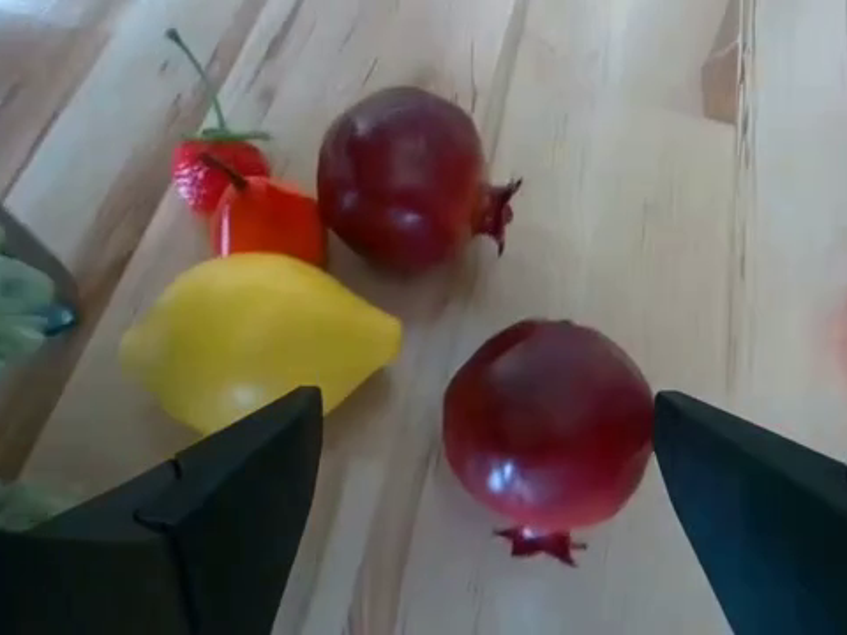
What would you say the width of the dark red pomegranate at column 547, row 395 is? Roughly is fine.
5 cm.

